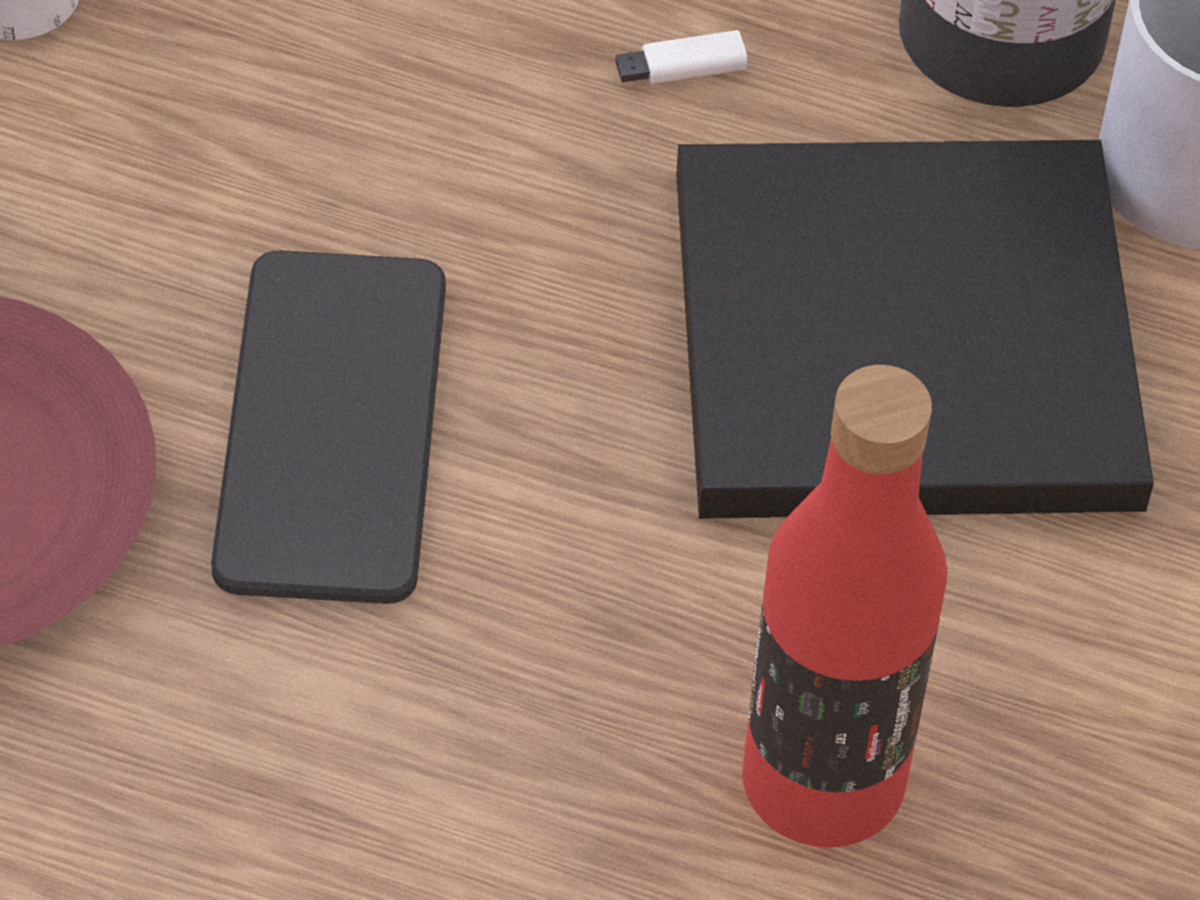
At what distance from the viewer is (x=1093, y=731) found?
1335 mm

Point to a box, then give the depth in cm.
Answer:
(918, 295), 142.3 cm

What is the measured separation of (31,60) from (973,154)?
390 millimetres

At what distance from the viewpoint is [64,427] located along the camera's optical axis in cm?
139.1

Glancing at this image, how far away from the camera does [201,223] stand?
1459 millimetres

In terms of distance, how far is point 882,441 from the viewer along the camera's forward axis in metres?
1.124

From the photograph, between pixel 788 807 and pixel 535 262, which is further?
pixel 535 262

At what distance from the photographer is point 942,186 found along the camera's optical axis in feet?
4.773

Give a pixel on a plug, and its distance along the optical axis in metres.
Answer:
(684, 58), 1.504 metres

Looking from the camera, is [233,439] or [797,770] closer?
[797,770]

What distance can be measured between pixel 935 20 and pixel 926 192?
8.0cm

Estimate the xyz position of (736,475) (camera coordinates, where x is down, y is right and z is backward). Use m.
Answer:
(0.010, 0.051, -1.371)

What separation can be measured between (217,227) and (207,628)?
0.190m

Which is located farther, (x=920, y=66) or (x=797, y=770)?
(x=920, y=66)

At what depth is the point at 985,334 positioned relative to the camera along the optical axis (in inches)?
55.63

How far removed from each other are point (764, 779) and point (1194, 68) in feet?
1.290

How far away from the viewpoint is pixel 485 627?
53.28 inches

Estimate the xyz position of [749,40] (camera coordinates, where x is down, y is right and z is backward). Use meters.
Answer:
(-0.172, 0.063, -1.524)

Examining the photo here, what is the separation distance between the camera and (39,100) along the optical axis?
1.493m
